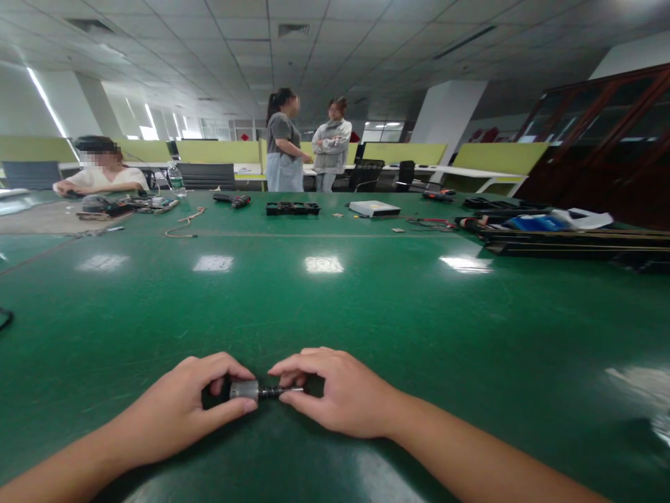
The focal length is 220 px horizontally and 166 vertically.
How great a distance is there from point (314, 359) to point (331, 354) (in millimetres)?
22

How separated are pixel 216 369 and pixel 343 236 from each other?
61.9cm

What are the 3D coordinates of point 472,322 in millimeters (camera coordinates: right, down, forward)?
(231, 164, 447)

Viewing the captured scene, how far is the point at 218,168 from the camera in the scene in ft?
5.572

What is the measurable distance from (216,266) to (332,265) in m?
0.289

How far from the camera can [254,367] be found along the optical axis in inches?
10.95

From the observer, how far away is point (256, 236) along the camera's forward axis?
26.83 inches

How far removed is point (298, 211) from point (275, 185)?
1.317 m

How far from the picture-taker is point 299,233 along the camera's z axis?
2.466 ft

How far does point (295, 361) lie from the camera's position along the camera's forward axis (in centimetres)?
24.1

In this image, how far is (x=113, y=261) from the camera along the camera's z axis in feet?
1.446

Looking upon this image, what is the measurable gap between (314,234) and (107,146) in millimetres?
1510

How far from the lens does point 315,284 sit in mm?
479

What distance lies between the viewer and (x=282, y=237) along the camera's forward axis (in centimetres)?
69.2

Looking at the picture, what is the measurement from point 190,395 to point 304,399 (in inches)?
4.63

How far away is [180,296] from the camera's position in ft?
1.232

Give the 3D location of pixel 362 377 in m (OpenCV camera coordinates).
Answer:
(0.027, 0.171, 0.237)

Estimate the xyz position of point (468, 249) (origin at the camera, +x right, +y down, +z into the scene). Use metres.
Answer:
(0.404, -0.010, 0.799)
